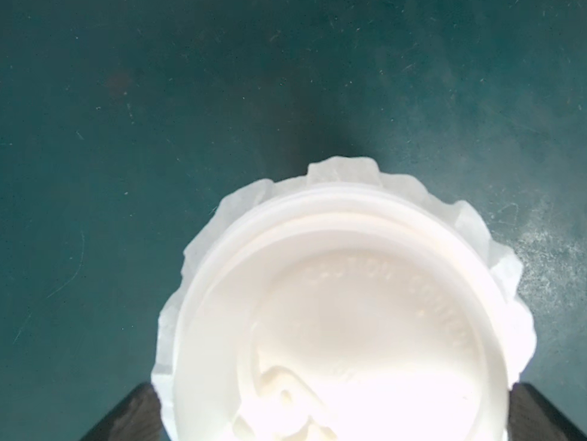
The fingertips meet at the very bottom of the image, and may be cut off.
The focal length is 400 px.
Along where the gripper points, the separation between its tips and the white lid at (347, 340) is 8 millimetres.
